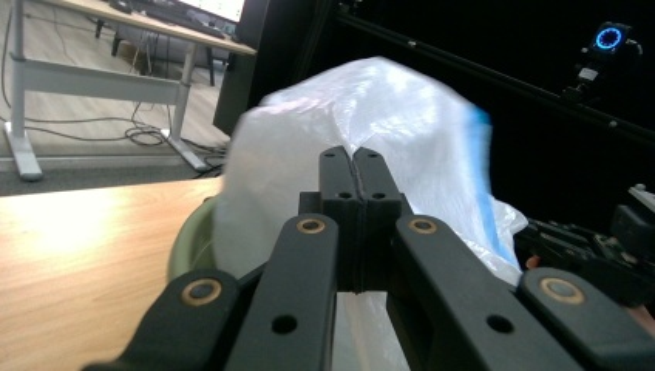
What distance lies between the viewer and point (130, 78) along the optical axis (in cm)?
173.1

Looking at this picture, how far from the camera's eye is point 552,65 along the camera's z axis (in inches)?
41.57

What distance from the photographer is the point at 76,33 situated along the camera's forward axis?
3.385 metres

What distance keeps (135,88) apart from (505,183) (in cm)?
183.1

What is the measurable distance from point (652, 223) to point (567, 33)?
1022mm

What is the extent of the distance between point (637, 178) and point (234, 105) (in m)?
1.879

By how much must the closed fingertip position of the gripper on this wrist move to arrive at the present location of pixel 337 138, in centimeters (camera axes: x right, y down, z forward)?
(0.0, -1.5, 3.6)

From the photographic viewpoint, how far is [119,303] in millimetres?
352

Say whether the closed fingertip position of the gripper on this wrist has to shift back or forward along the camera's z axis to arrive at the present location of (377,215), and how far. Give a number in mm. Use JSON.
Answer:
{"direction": "back", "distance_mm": 20}

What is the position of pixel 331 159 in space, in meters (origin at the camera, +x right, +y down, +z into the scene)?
(0.001, -0.009, 0.114)

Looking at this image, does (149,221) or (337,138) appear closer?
(337,138)

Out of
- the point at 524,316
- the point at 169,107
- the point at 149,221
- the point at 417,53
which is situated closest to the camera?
the point at 524,316

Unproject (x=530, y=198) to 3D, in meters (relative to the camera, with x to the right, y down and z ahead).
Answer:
(0.699, 0.045, 1.147)

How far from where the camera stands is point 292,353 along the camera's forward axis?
1.81 inches

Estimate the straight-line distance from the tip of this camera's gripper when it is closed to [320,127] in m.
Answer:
0.045

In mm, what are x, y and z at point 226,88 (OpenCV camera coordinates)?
(-639, -610, 2115)

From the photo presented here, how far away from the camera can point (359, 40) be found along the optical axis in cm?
148.9

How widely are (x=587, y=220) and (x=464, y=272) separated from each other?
1274 millimetres

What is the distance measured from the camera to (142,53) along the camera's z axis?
282.5 cm

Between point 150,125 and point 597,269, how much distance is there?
234.0 centimetres

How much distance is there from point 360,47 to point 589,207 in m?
1.060

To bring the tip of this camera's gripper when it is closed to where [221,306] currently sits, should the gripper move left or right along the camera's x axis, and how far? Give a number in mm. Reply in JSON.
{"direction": "left", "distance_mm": 22}

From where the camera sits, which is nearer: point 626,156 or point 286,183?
point 286,183

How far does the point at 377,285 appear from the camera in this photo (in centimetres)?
9.4

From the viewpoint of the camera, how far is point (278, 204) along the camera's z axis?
154 mm

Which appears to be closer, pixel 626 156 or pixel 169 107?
pixel 626 156

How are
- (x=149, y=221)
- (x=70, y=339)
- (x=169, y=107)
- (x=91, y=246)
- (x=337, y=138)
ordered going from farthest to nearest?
1. (x=169, y=107)
2. (x=149, y=221)
3. (x=91, y=246)
4. (x=70, y=339)
5. (x=337, y=138)
